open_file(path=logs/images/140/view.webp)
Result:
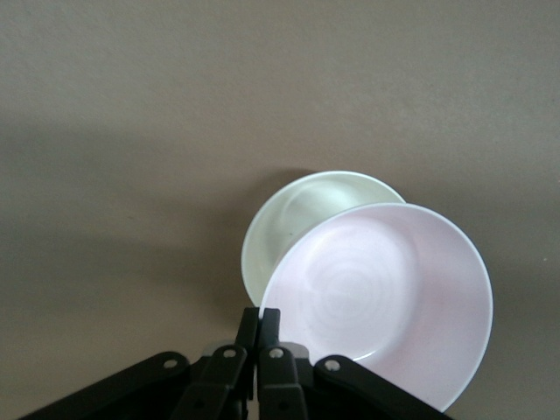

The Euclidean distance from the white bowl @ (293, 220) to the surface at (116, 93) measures 14.6cm.
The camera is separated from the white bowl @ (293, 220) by 24.6cm.
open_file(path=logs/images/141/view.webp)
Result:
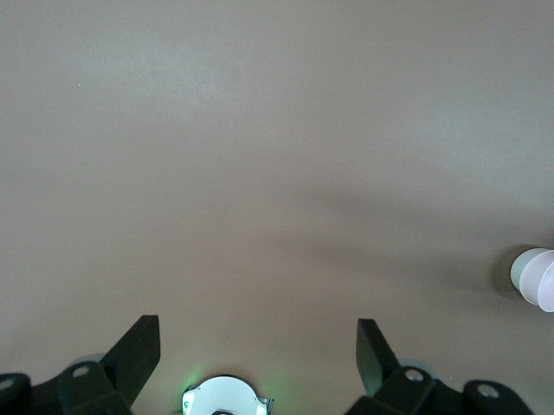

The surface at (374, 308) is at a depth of 70.1cm.
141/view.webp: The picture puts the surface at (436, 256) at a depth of 67.7cm.
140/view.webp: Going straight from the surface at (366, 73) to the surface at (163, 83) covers 13.7cm.
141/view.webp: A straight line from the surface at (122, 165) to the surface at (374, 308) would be 57.6cm long.
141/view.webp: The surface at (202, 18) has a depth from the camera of 57.0cm.
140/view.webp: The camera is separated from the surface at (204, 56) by 22.1cm.
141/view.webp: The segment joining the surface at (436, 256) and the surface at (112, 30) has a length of 73.5cm.
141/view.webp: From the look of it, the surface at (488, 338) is 72.1cm from the camera.
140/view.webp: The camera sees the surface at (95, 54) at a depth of 21.5cm.
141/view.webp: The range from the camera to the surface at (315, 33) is 57.8cm.
